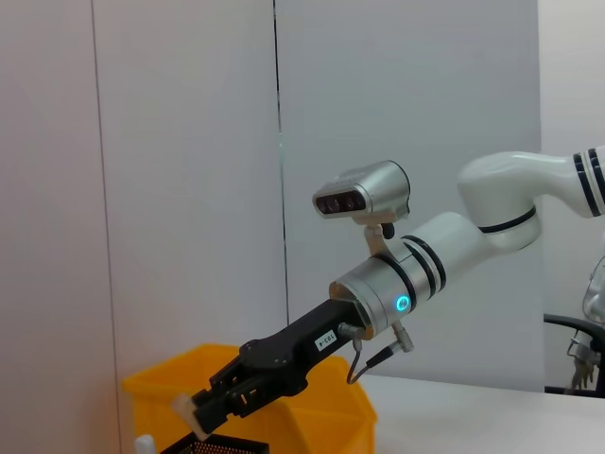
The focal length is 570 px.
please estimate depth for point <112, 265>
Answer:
Roughly 61.9cm.
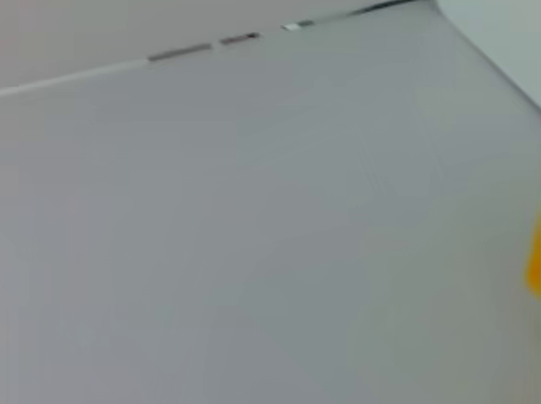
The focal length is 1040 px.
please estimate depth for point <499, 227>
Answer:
Roughly 58.5cm.
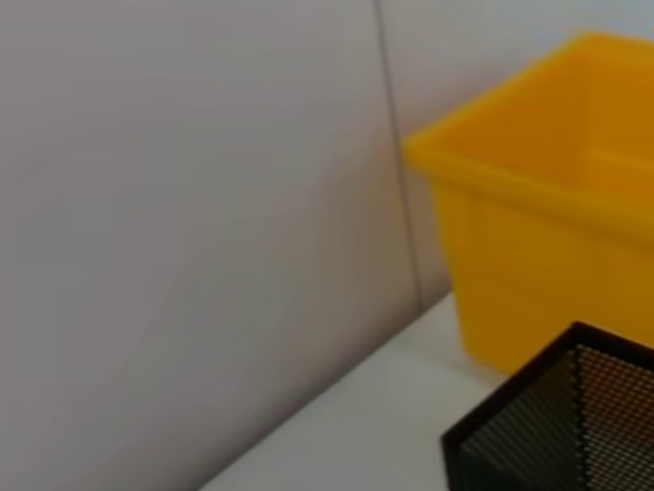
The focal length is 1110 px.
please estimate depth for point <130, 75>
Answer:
Roughly 41.6cm.
